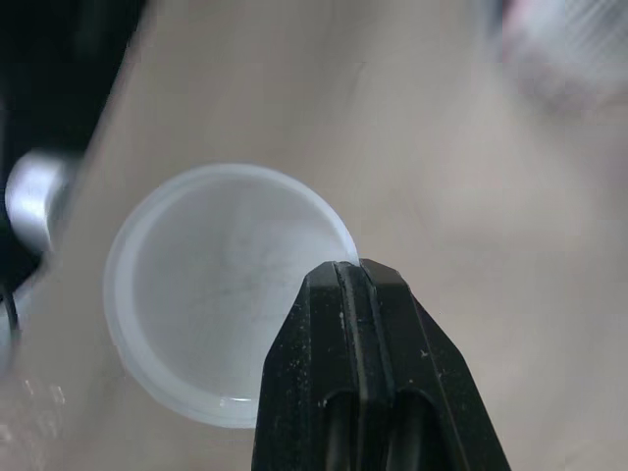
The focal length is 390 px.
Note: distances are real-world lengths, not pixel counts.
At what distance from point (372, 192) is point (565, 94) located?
69mm

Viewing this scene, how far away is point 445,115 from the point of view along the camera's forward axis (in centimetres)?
12.1

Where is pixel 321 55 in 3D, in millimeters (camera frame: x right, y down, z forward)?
(2, -60, 124)

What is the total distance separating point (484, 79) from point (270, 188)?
0.077 m

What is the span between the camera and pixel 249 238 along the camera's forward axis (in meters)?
0.105

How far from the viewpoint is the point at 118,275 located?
10.3 centimetres

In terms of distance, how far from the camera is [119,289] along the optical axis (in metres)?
0.103

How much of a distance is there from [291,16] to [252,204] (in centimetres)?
6.8

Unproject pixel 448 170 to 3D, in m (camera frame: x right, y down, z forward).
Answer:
(0.042, -0.021, 0.120)

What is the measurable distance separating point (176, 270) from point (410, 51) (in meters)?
0.099

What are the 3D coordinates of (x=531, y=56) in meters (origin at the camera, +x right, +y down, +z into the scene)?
(0.068, -0.058, 0.120)

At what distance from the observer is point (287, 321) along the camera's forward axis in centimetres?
6.9

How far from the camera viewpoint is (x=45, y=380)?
0.117 meters

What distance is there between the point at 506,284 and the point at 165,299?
0.100 metres

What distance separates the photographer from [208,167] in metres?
0.109

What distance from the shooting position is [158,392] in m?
0.101

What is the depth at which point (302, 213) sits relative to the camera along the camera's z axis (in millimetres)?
110

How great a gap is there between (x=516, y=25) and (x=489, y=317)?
0.093 m
